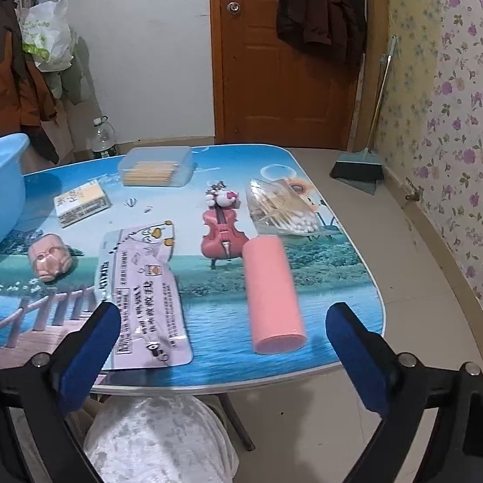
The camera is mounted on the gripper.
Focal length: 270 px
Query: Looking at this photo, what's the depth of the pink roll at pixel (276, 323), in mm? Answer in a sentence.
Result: The distance between the lens and the pink roll at pixel (276, 323) is 149 millimetres.
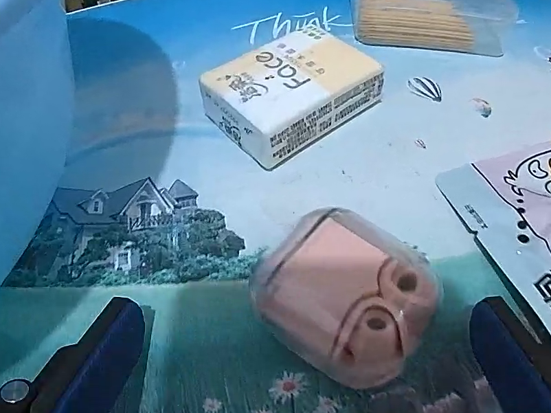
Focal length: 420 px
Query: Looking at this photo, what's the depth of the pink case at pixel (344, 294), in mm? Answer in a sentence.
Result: The distance between the lens and the pink case at pixel (344, 294) is 99 millimetres.
